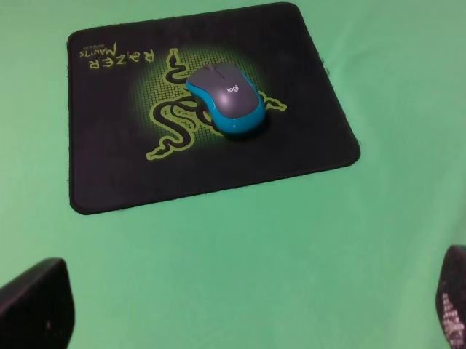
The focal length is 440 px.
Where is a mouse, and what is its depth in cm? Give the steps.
Position in the image: (231, 98)
Edges: (209, 112), (250, 80)
Apparent size = √((250 - 209)² + (112 - 80)²) = 52 px
Real size ≈ 5.1 cm
Depth = focal length · real size / apparent size = 440 · 5.1 / 52 = 43.2 cm
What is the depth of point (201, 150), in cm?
42.7
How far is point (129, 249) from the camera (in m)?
0.374
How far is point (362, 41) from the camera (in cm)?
51.3
